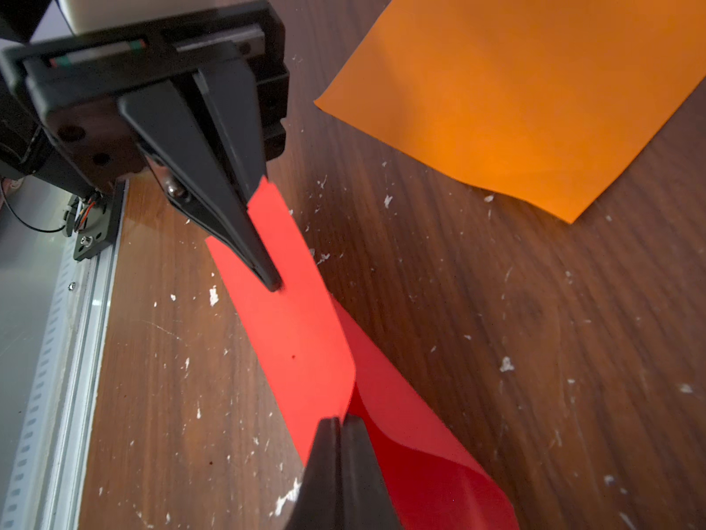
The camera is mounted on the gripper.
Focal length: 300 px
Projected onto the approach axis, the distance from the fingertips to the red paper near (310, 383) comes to 1.8 centimeters.
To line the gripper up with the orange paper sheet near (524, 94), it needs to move 10.1 centimeters to the right.
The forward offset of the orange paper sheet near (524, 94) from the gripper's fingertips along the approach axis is 11.3 centimeters.
